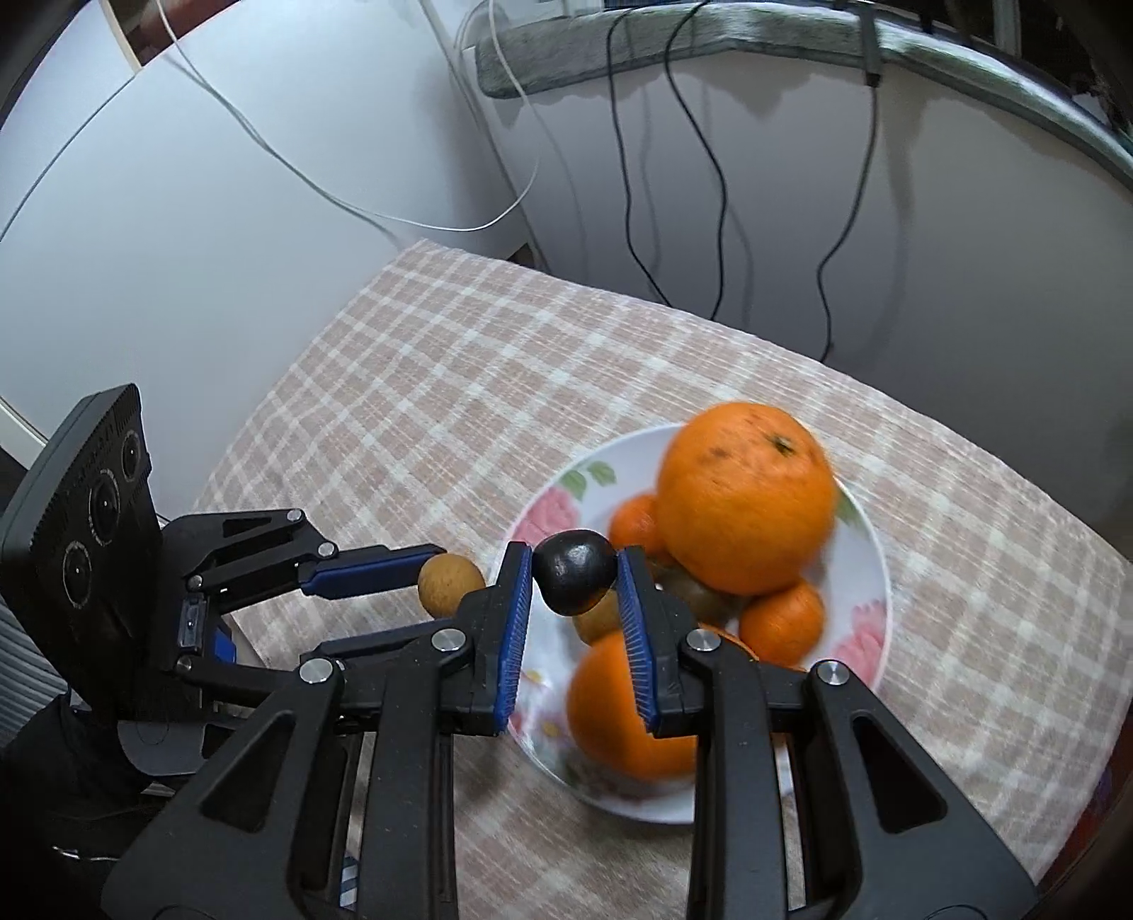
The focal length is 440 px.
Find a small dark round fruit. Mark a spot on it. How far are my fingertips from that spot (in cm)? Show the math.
Where the fingertips would meet: pixel (573, 566), depth ≈ 12.9 cm
Small dark round fruit: pixel (574, 570), depth ≈ 11.7 cm
Ahead = object depth − fingertip depth = 11.7 − 12.9 = -1.2 cm
Right of the fingertips ≈ 0.0 cm
Down from the fingertips ≈ -0.2 cm
Total distance = √(ahead² + right² + down²) = √((-1.2)² + 0.0² + (-0.2)²) = 1.2 cm
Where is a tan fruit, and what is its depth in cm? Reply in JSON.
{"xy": [448, 582], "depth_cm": 14.1}
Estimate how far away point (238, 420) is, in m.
0.386
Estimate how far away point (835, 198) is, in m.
0.276
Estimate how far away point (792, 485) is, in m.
0.130
